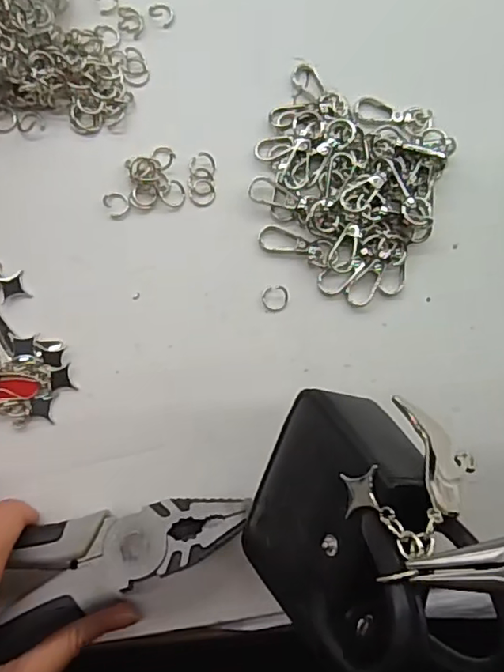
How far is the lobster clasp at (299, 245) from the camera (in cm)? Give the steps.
Endpoints: (258, 235), (329, 256)
True size ~ 3.6 cm
Apparent size = sqrt((329 - 258)**2 + (256 - 235)**2) = 74 px
Focal length ~ 570 px
Distance = focal length * true size / apparent size = 570 * 3.6 / 74 = 27.7 cm
